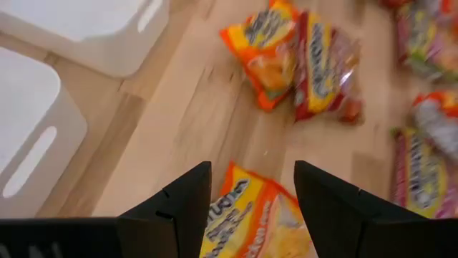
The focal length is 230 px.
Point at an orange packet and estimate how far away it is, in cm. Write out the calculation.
Pixel: (260, 39)
Opposite edges: (254, 15), (292, 83)
Apparent span = √((292 − 254)² + (83 − 15)²) = 78 px
Physical span ≈ 10.5 cm
Distance from the camera = focal length × physical span ÷ apparent span = 230 × 10.5 ÷ 78 = 31.0 cm
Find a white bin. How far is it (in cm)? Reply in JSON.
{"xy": [44, 125], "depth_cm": 17.6}
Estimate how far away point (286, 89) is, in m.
0.297
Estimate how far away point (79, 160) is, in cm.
23.8
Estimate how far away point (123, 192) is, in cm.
23.5
